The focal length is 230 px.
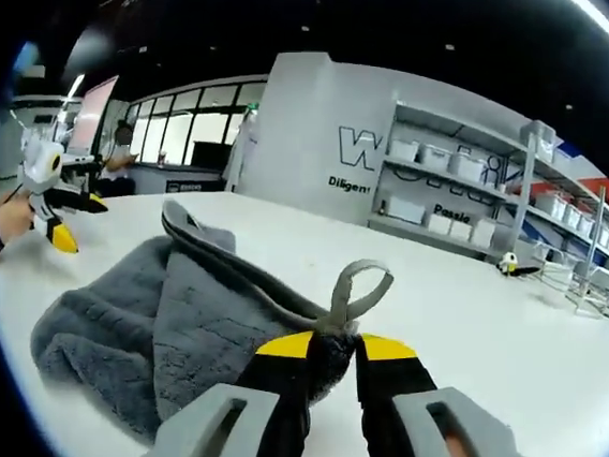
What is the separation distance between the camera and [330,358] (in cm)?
9.7

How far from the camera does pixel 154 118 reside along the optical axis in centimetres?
407.2

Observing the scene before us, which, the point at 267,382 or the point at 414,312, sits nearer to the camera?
the point at 267,382

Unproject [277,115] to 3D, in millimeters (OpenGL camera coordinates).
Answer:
(-364, 1377, -2523)

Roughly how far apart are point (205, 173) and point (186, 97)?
2854 mm

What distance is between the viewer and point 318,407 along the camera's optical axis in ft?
0.44

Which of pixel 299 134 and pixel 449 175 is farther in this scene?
pixel 299 134

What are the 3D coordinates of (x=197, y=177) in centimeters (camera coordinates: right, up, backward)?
(-119.3, 55.9, -228.0)

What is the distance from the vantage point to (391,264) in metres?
0.51

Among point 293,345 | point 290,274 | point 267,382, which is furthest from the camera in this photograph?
point 290,274

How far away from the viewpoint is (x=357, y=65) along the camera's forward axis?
88.33 inches

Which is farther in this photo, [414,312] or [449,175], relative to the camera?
[449,175]

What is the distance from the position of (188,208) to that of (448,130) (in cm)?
243.4

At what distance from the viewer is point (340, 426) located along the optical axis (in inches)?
4.52

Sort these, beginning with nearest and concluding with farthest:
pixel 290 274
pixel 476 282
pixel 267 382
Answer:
1. pixel 267 382
2. pixel 290 274
3. pixel 476 282

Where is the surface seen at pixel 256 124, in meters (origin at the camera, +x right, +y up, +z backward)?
(-0.622, 1.284, -2.590)

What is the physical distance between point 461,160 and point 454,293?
1.76 metres

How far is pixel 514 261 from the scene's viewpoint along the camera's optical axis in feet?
2.01

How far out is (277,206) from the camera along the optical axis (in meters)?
1.01

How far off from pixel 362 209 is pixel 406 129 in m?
1.08

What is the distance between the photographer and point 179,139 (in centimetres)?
384.7

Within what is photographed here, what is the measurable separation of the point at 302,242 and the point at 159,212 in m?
0.40

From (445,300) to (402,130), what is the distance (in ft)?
7.89
